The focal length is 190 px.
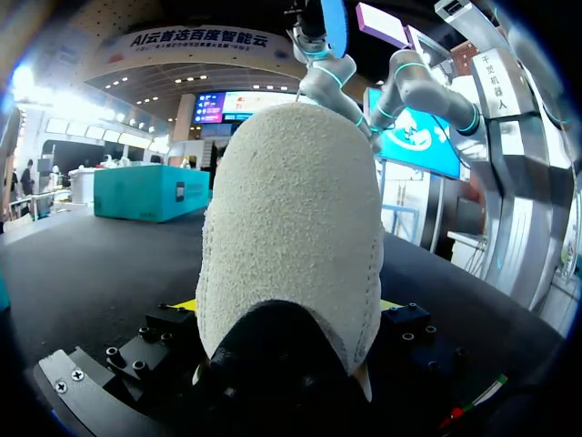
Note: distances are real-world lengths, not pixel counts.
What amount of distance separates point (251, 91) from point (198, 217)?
23.879 ft

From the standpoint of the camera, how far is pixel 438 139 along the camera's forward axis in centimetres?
129.2

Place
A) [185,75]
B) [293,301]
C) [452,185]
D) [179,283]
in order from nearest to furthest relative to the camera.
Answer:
[293,301], [179,283], [452,185], [185,75]

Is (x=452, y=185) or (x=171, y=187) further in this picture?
(x=452, y=185)

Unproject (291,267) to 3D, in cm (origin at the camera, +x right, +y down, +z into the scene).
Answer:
(0.1, 1.2, 5.2)

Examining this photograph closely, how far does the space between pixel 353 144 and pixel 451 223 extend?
7.377ft

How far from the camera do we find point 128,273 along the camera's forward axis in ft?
0.53

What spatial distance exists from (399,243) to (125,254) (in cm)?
56.6

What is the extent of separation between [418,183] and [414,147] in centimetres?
186.1

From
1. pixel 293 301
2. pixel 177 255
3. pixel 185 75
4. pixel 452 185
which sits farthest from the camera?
pixel 185 75

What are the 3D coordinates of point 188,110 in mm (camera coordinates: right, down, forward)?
(-3715, -4141, 5502)

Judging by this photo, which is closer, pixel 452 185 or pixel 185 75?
pixel 452 185

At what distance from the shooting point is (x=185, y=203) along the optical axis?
523mm

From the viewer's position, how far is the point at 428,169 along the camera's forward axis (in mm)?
1361

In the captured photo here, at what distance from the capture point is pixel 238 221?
0.182ft

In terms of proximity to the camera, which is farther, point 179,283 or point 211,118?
point 211,118

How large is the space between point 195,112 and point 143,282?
7718mm

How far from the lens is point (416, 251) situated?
37.0 centimetres

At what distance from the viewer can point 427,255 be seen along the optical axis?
1.124 ft

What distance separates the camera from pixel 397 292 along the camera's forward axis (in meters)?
0.20

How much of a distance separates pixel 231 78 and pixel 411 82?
7.41m

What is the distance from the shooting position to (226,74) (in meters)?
5.08

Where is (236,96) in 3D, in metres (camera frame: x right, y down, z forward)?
(-1.945, -4.690, 5.810)
